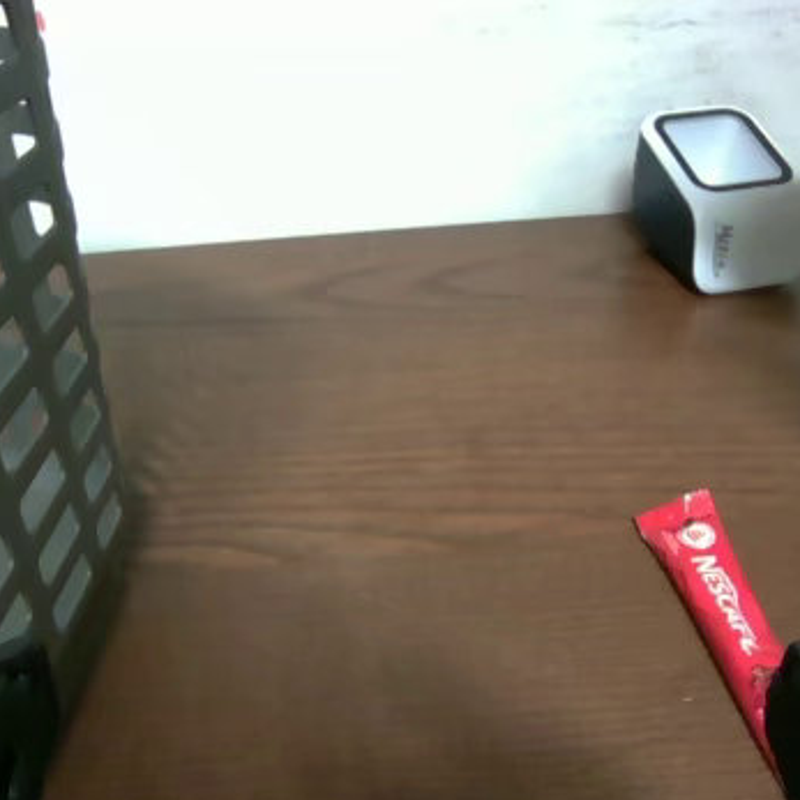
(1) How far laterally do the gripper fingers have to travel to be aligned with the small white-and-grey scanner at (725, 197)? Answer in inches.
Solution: Probably 7.6 inches right.
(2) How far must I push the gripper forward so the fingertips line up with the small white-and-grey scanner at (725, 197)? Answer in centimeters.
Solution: About 39.5 centimeters.
